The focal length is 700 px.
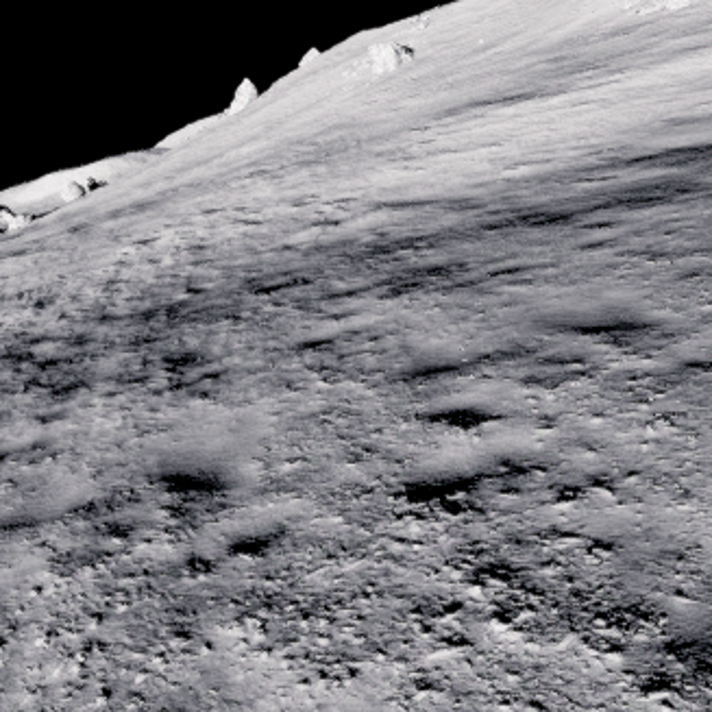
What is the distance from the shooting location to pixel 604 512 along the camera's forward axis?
4.44 meters

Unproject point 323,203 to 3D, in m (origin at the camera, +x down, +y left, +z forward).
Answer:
(-4.67, 1.02, 20.50)

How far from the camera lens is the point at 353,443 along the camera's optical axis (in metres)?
6.13

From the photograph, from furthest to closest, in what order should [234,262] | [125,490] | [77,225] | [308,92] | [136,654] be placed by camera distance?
[308,92], [77,225], [234,262], [125,490], [136,654]

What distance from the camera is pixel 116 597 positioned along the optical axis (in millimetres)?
4943

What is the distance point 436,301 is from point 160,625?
5731mm

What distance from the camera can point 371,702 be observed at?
11.8 ft

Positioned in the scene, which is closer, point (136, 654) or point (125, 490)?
point (136, 654)

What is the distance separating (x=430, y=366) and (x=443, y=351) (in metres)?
0.37

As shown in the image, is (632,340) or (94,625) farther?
(632,340)

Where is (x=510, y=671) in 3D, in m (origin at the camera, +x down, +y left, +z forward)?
(1.42, -0.69, 3.57)

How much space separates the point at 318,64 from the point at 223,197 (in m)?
45.1

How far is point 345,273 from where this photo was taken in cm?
1226

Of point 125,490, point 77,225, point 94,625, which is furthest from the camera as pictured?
point 77,225

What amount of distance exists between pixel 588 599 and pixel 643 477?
1.11 metres

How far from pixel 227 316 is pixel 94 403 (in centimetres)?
310

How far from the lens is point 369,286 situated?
10.9 metres

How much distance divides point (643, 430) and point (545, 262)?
476 cm

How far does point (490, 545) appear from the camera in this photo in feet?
14.6

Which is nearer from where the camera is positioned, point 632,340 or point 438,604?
point 438,604

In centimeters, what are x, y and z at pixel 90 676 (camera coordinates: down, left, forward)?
(183, 157, 428)

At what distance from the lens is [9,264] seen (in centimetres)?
3120

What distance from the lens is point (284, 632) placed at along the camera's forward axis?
4.20 metres
